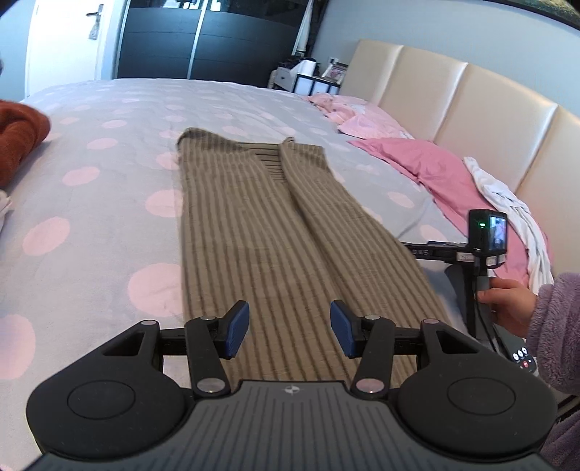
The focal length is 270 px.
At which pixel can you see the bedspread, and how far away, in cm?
(108,173), 35.8 cm

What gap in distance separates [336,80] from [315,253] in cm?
180.8

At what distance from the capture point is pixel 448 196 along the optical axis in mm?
642

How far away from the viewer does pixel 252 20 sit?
173.4 cm

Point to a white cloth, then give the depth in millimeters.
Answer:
[518,209], 523 millimeters

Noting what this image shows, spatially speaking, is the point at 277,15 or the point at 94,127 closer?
the point at 94,127

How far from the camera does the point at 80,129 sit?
0.462 metres

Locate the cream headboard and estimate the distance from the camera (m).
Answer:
(489,105), 0.753 m

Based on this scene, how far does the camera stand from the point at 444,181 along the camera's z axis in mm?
677

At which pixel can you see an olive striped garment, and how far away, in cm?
(275,225), 32.9 cm

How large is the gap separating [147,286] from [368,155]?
0.759 m

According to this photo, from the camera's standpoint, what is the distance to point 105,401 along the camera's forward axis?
0.045m

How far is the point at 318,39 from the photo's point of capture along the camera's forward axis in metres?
2.006

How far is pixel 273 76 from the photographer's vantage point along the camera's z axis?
1994mm

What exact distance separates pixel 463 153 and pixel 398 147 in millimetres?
357

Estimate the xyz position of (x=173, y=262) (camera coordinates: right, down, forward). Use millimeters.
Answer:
(-126, 23, 267)

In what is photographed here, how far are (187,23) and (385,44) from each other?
1607mm

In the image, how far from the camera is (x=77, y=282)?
0.669 feet

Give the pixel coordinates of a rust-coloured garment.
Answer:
(19, 133)

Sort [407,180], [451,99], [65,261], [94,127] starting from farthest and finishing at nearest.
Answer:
[451,99]
[407,180]
[94,127]
[65,261]

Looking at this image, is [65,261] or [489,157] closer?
[65,261]

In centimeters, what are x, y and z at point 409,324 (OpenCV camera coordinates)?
(12.5, 8.8, 25.8)
